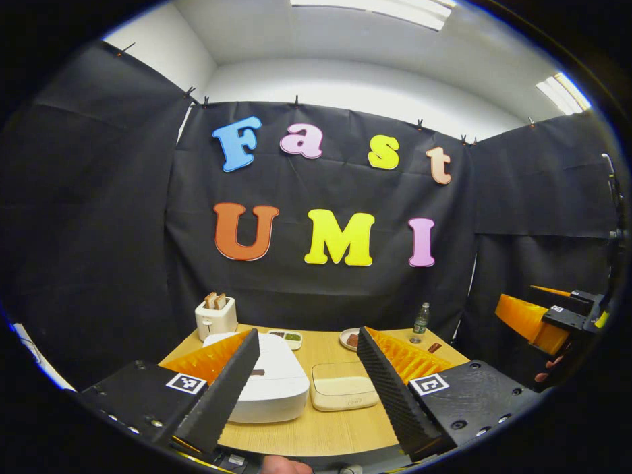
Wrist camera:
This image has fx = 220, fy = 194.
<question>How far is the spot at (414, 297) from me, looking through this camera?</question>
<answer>about 40.0 inches</answer>
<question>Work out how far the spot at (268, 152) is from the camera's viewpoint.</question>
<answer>about 37.8 inches</answer>
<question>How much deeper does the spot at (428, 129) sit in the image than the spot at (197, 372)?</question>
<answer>about 38.2 inches</answer>
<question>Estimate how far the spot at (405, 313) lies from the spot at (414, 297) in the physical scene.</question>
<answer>about 4.4 inches</answer>
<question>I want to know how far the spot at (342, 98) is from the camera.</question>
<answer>about 40.3 inches</answer>
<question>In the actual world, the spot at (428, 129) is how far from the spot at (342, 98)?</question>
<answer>about 22.5 inches</answer>
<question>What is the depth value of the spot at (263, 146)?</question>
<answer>about 37.6 inches</answer>
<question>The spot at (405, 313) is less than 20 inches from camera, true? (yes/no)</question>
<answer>no</answer>
